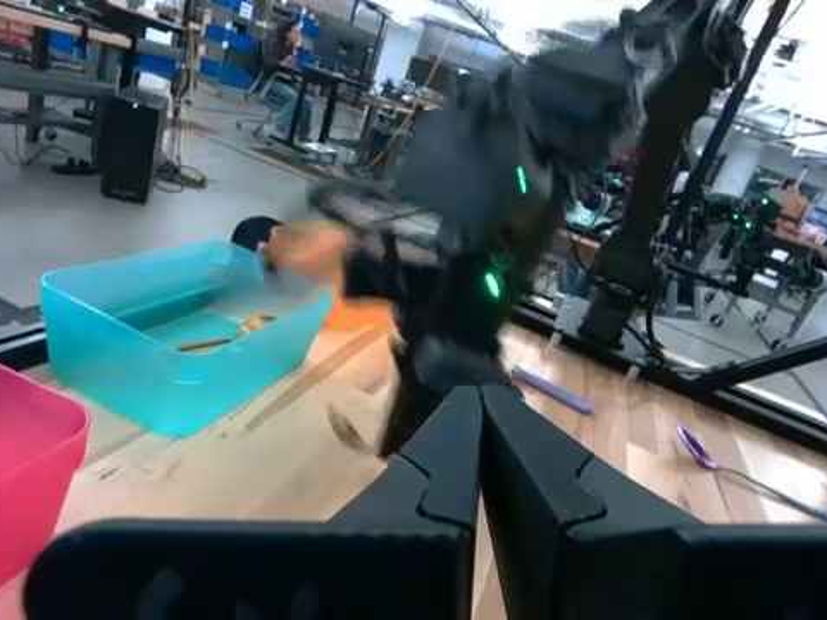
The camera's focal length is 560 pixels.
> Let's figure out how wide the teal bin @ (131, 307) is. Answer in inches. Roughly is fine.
8 inches
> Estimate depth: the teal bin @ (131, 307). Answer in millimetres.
424 millimetres
